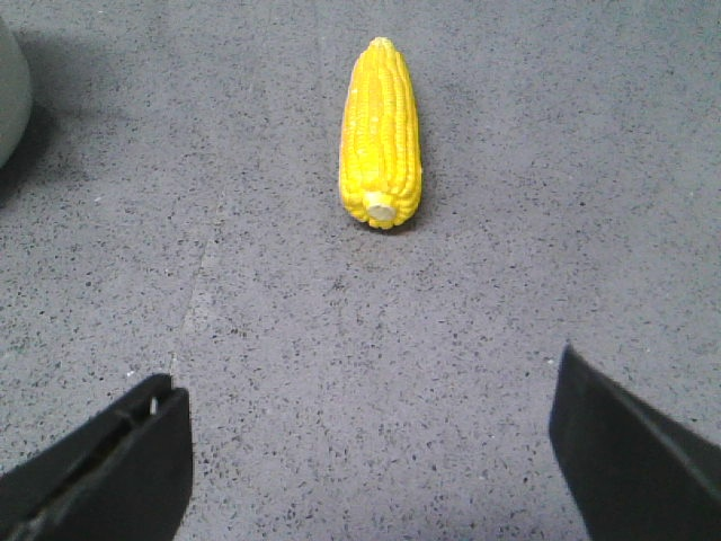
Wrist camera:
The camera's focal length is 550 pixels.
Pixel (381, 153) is 47mm above the countertop.
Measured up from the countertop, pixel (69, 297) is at 0mm.
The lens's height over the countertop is 269mm.
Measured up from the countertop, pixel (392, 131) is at 46mm.
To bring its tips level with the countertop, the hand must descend 157mm.
